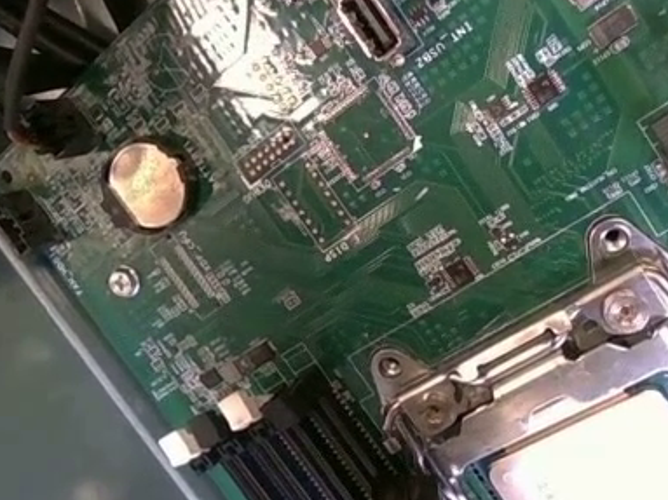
The range from the camera to point (9, 307) is 169 millimetres.
The camera sees point (593, 108) at a depth of 133 millimetres.
In camera coordinates, point (278, 481) has a depth of 172 millimetres.
